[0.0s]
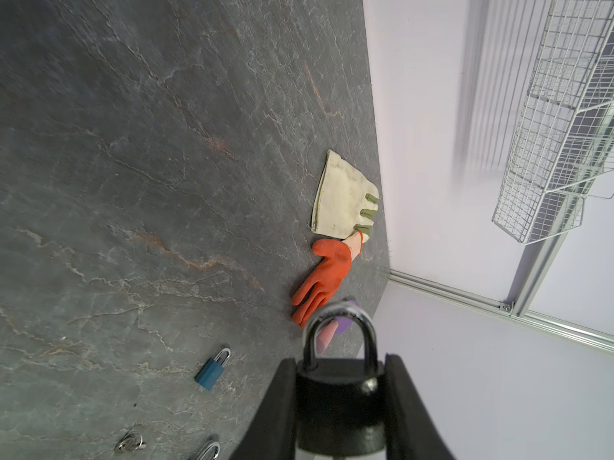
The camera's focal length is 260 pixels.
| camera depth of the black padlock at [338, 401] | 8 centimetres |
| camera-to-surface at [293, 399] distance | 8 centimetres |
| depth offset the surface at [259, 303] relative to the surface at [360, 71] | -10 centimetres |
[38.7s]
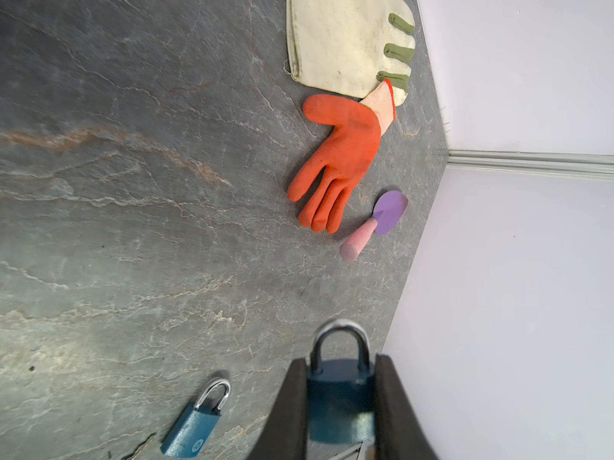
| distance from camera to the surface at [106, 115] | 17 centimetres |
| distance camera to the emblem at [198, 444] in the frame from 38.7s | 25 centimetres |
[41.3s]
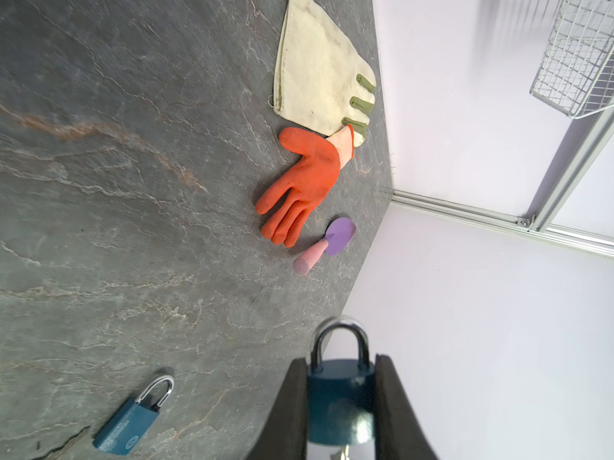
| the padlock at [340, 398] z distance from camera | 8 centimetres |
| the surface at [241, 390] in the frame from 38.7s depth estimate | 29 centimetres |
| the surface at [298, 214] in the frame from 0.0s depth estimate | 39 centimetres |
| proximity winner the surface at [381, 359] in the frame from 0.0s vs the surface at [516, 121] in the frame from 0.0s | the surface at [516, 121] in the frame from 0.0s |
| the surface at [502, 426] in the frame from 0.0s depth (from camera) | 59 centimetres |
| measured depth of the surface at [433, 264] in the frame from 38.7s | 62 centimetres |
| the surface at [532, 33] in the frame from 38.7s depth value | 38 centimetres |
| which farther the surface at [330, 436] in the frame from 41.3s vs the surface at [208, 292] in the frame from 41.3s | the surface at [208, 292] in the frame from 41.3s |
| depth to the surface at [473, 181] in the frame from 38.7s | 64 centimetres |
